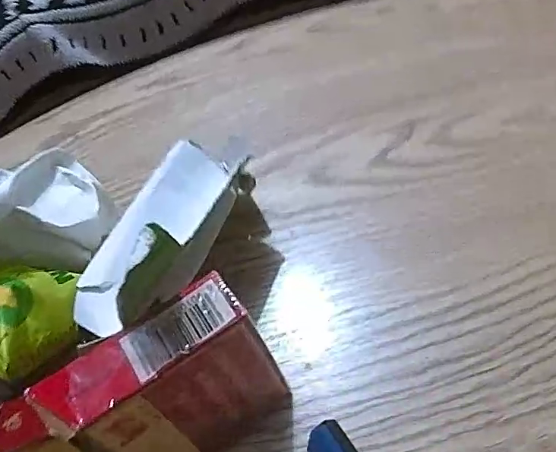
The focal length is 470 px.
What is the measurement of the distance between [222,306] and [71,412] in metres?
0.06

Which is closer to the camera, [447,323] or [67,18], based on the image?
[447,323]

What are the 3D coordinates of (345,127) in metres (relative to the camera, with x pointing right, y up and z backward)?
(0.041, 0.058, -0.270)

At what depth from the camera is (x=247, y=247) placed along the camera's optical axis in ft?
0.73

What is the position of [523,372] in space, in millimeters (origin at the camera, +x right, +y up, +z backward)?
(99, -49, -157)

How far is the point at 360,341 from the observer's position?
18.0 centimetres

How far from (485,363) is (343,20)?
0.30m

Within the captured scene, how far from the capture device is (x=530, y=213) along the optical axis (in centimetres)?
20.5

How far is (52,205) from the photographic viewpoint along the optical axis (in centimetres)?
19.8

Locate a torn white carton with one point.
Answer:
[171, 222]

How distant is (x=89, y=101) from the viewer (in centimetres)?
37.1

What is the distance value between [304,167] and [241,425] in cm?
14.3

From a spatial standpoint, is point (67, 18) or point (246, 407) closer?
point (246, 407)

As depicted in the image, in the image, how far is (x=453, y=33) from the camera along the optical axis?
326 mm

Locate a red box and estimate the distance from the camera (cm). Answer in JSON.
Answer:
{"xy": [149, 406], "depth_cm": 12.9}

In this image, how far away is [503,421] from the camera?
14.7 cm

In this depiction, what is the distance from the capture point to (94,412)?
0.12 meters

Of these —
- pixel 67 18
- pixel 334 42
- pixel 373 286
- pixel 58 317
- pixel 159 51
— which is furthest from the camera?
pixel 159 51

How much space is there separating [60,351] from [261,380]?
0.298 ft
